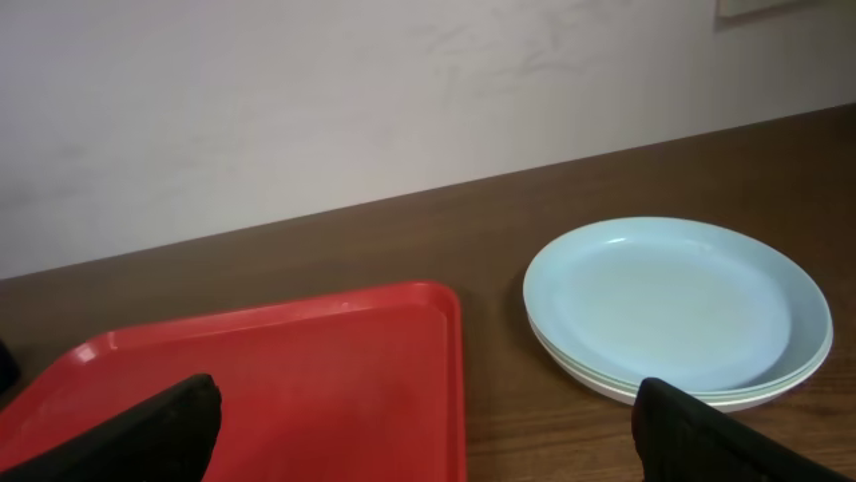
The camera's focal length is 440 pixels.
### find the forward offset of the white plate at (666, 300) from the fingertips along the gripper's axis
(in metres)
0.208

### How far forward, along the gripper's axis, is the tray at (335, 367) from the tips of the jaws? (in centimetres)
20.8

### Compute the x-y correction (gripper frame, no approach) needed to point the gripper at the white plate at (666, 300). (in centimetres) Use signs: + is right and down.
18.2, 10.7

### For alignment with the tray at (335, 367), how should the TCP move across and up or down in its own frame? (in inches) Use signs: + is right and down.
-2.9, 6.8

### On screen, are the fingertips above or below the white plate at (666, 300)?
below

